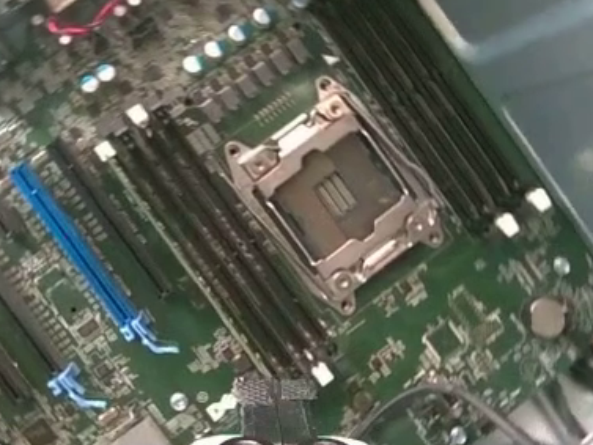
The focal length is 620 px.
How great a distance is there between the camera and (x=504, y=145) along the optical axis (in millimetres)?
323

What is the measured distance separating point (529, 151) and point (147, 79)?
19.4 cm

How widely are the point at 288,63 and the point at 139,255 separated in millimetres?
116

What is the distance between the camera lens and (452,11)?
0.985 ft

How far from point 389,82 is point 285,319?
12.8 centimetres

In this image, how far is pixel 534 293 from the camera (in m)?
0.33

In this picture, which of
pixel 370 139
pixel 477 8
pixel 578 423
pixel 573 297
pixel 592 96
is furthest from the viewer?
pixel 578 423

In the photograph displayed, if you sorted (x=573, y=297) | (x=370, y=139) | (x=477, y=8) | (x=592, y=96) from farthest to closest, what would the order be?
(x=573, y=297), (x=370, y=139), (x=477, y=8), (x=592, y=96)

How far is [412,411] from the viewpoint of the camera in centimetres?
32.1

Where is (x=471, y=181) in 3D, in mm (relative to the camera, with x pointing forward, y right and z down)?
(316, 86, -21)

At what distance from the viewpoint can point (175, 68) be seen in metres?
0.29

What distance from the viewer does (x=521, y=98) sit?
29.6 centimetres

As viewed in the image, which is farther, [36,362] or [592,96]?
[36,362]

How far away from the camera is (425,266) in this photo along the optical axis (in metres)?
0.32

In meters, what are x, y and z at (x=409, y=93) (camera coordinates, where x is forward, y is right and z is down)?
(0.308, 0.056, -0.064)

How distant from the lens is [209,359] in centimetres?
30.4

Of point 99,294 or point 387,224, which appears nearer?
point 99,294

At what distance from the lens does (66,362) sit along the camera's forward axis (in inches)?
11.47

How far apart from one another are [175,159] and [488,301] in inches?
6.82

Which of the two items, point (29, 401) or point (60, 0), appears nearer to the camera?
point (60, 0)

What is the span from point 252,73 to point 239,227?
75 millimetres

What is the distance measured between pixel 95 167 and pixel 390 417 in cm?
19.0

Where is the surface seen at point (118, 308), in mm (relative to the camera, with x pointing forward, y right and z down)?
(287, -83, 40)
